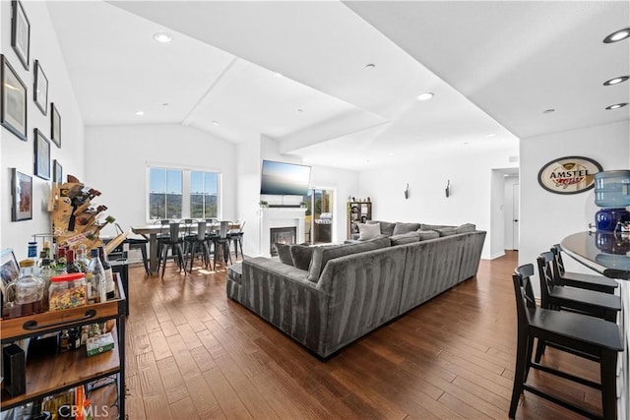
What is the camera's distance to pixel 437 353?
2.30m

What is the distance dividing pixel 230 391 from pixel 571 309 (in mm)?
2512

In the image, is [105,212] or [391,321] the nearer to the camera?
[391,321]

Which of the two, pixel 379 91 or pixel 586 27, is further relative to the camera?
pixel 379 91

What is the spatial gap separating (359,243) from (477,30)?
71.1 inches

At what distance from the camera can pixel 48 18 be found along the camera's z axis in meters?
2.24

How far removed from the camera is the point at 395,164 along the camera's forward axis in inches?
322

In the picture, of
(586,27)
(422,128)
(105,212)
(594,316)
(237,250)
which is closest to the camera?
(586,27)

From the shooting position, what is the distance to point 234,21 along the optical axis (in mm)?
1941

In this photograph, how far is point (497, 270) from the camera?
17.2 feet

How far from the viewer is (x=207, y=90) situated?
4.45 meters

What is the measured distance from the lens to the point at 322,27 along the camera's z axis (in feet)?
6.79

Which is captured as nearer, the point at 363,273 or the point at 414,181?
the point at 363,273

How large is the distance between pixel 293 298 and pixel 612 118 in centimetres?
399

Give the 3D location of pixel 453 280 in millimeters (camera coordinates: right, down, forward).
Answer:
(2039, 1045, 3943)

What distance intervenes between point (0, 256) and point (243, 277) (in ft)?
7.21

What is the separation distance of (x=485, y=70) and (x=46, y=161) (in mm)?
3370

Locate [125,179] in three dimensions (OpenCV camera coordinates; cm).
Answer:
(-402, -65, 567)

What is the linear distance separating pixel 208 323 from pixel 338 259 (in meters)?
1.69

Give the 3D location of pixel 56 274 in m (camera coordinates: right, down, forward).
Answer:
(-1.13, 0.28, 1.17)

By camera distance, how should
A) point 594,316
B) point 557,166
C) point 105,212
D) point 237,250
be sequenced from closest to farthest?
point 594,316 < point 557,166 < point 105,212 < point 237,250

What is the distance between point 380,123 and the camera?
4.46m

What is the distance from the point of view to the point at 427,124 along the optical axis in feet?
14.3
